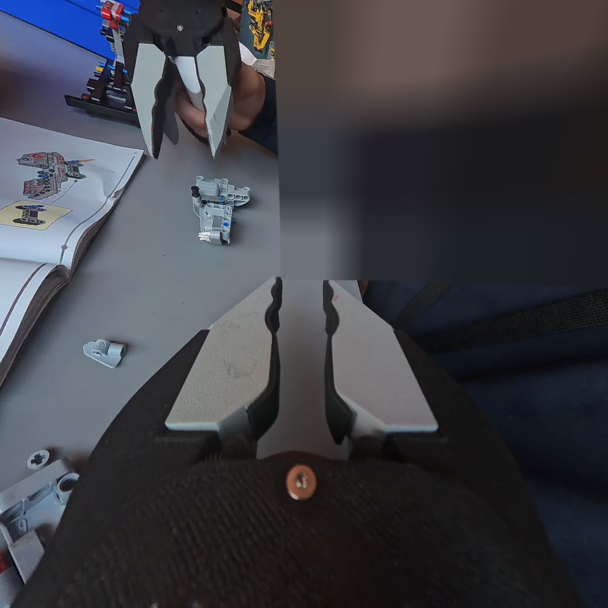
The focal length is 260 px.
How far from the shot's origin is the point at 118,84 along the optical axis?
0.322 metres

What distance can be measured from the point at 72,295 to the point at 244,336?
15.5 centimetres

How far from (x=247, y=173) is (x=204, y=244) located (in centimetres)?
16.0

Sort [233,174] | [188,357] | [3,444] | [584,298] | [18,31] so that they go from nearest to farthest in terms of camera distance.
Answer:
[188,357]
[3,444]
[584,298]
[233,174]
[18,31]

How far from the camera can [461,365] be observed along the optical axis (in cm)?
20.0

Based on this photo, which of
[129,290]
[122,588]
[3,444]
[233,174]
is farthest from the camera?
[233,174]

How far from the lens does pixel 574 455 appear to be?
136 millimetres

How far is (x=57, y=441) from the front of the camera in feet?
0.407

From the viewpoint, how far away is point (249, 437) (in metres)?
0.072

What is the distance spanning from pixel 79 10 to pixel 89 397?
23.00 inches

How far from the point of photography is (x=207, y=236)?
0.727ft

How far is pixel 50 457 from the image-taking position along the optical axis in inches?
4.72

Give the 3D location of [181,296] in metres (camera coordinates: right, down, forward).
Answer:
(-0.094, -0.006, 0.196)

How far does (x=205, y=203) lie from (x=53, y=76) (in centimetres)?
31.2

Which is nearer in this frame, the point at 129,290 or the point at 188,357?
the point at 188,357

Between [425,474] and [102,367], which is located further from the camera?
[102,367]

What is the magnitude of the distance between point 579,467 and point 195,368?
0.199 m

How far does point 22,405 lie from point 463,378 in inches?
10.74

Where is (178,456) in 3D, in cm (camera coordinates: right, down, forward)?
(-2.8, 3.4, 5.7)

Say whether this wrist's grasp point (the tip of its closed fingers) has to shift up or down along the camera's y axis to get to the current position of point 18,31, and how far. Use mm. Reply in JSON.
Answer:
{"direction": "up", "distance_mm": 390}

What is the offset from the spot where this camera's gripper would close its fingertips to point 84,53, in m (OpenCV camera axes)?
(-0.350, -0.385, 0.255)

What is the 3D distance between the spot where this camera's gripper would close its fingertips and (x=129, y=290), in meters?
0.130

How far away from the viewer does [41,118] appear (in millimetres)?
273

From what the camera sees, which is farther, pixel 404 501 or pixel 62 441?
pixel 62 441

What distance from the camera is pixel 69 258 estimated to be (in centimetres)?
17.5

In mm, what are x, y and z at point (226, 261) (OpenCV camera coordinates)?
(-71, -38, 232)

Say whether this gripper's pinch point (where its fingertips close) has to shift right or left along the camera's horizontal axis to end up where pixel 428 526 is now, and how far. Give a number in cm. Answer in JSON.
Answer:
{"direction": "right", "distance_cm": 2.2}
